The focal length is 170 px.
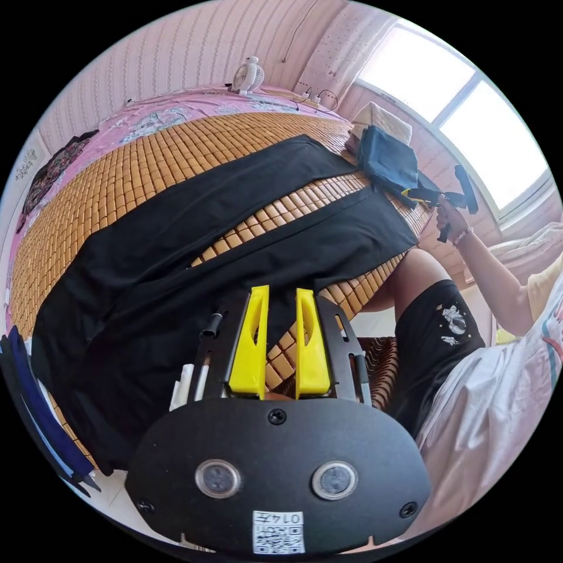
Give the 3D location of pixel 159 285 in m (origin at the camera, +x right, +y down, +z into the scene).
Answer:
(-0.219, -0.003, 0.244)

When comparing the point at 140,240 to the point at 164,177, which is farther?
the point at 164,177

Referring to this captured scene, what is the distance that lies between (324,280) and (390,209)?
0.48 m

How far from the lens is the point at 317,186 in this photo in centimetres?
43.2

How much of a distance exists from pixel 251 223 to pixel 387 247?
1.290 feet

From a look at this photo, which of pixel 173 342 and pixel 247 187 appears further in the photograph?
pixel 247 187

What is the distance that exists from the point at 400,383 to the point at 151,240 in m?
0.64

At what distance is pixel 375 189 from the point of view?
20.93 inches

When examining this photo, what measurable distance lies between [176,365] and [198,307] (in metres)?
0.10

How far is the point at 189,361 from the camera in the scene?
0.22m

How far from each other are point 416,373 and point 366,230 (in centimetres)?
39.2

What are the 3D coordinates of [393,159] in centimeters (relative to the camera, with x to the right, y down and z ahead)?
(48.9, -56.9, 49.9)

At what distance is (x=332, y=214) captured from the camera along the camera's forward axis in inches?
15.93

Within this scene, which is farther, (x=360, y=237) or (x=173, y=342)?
(x=360, y=237)

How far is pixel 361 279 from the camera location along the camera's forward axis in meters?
0.37

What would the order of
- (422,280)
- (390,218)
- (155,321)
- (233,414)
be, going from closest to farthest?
1. (233,414)
2. (155,321)
3. (422,280)
4. (390,218)

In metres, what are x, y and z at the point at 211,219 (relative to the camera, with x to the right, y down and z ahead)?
(-0.149, -0.140, 0.306)

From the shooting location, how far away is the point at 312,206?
15.74 inches

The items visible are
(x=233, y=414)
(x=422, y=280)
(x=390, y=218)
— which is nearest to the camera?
(x=233, y=414)

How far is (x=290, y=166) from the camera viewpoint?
17.01 inches

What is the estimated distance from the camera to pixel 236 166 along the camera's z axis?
382 millimetres

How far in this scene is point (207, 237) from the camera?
29.2 centimetres

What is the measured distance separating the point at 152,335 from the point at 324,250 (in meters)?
0.37
